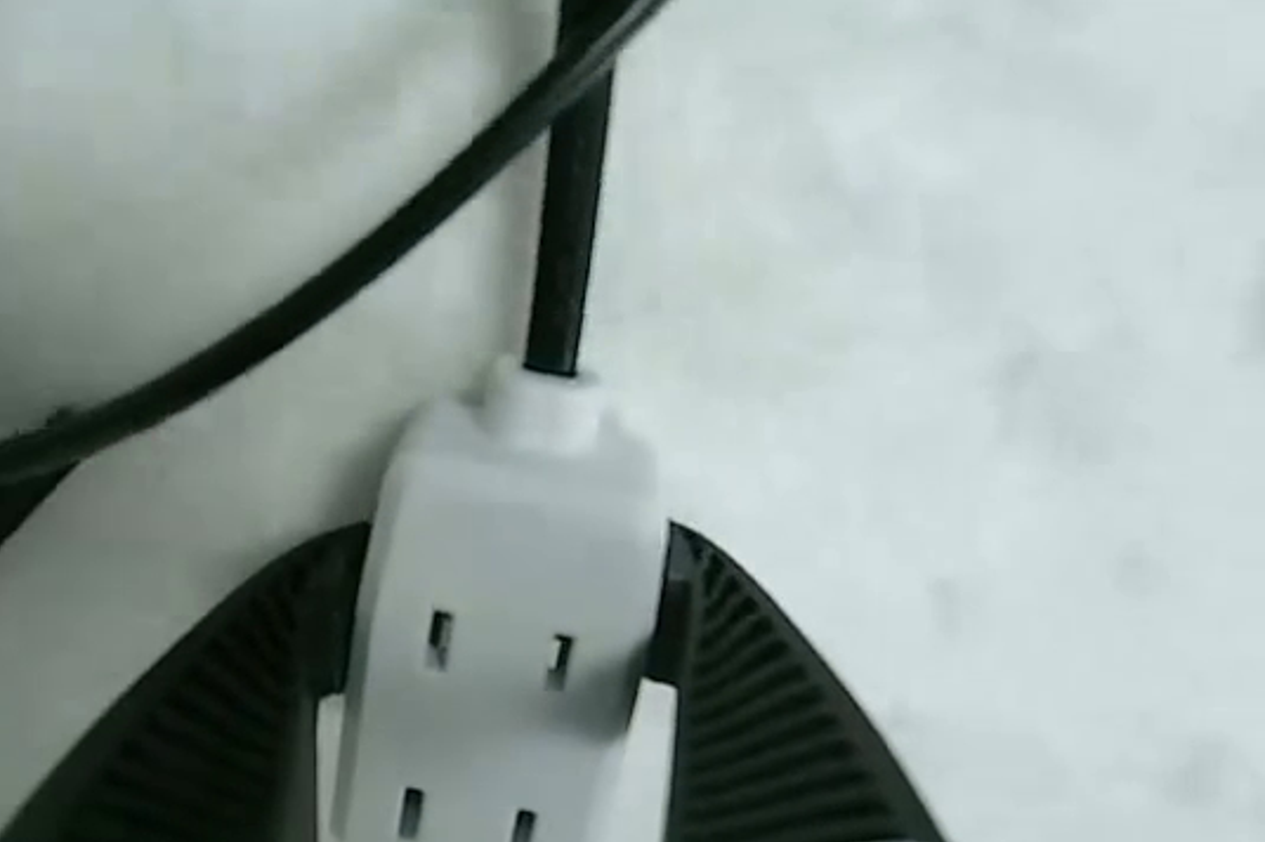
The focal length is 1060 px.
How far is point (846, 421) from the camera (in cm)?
13.3
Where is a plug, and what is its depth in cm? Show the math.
Location: (518, 546)
Edge pixels: (359, 590), (643, 652)
Span in the image = sqrt((643 - 359)**2 + (652 - 590)**2) = 291 px
Actual span ~ 3.4 cm
Distance from the camera = focal length * actual span / span in the image = 1060 * 3.4 / 291 = 12.4 cm
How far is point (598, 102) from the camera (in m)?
0.109
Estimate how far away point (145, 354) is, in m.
0.125
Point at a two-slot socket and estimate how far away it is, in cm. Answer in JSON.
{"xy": [440, 640], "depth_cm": 12.6}
